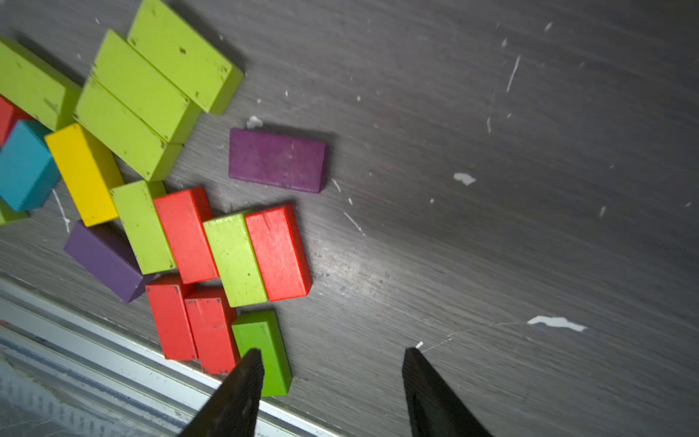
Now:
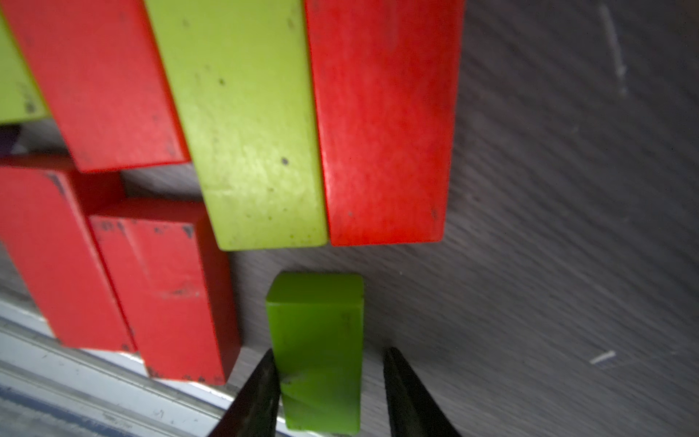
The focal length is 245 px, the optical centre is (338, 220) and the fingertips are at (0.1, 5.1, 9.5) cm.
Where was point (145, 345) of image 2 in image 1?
[202, 355]
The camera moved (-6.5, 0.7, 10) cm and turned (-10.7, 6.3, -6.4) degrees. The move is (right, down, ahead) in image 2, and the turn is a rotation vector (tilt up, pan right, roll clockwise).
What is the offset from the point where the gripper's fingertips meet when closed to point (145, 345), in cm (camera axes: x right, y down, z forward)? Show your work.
Same point in image 1: (202, 355)
Lens distortion: small, but non-square pixels can throw off triangulation
Estimated depth ≈ 8.0 cm
Right of the camera ≈ -6.3 cm
Down from the camera ≈ 3.8 cm
From the fingertips = (right, down, depth) - fingertips = (-6.3, 3.8, 8.0) - (0.1, 5.1, 9.5) = (-6.4, -1.3, -1.5) cm
Would closing now pinch that exact spot? no
